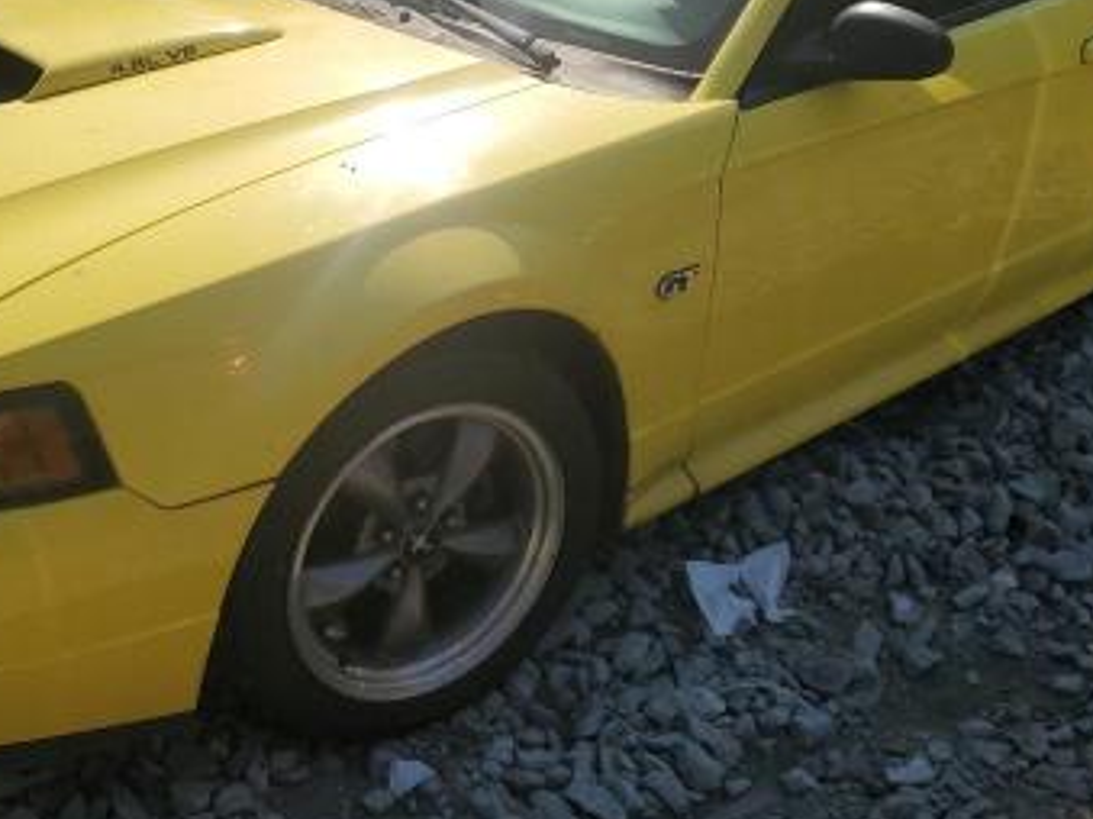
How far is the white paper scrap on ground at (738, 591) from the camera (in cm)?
332.0
